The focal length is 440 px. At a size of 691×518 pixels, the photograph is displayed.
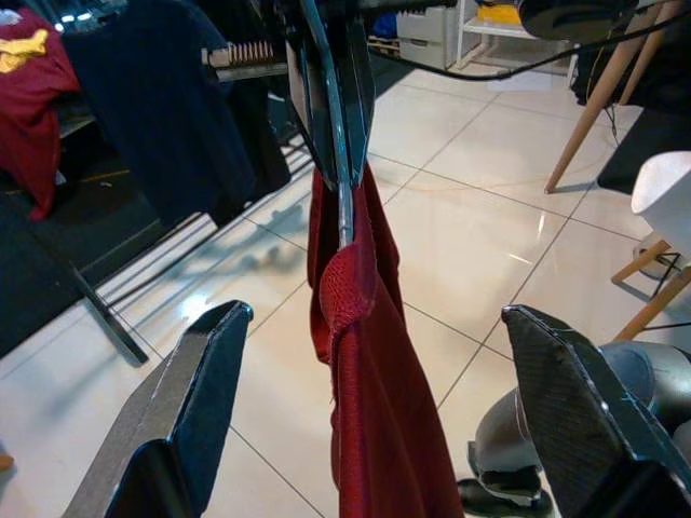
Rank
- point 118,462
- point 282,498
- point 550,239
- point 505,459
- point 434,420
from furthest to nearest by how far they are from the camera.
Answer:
point 550,239 → point 282,498 → point 505,459 → point 434,420 → point 118,462

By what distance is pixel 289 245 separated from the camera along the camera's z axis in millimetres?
1403

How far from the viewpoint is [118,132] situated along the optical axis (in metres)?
1.00

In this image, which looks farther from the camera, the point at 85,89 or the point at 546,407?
the point at 85,89

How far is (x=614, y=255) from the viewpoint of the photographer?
3.914 ft

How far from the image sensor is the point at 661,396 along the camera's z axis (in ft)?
1.12

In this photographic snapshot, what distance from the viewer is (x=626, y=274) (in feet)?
3.62

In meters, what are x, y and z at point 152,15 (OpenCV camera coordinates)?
(-0.409, -0.505, 0.911)

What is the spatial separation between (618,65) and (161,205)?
3.807 feet

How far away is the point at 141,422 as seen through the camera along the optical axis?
6.8cm

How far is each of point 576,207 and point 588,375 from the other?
142.3cm

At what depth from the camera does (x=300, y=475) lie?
933mm

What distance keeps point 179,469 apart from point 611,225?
144.0 cm

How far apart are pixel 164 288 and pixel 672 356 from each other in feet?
4.25

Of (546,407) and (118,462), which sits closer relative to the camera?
(118,462)

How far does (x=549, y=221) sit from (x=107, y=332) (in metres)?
1.34

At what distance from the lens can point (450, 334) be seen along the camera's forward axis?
1108 millimetres

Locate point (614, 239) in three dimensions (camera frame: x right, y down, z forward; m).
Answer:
(0.755, -0.050, 1.230)

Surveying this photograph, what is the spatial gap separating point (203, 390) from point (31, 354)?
1.49 metres

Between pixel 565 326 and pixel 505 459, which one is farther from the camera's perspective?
pixel 505 459

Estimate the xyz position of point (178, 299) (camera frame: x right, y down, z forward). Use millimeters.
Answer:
(-509, 128, 1310)

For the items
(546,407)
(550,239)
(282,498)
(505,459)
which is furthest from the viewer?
(550,239)

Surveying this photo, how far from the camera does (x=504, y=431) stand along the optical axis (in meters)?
0.46
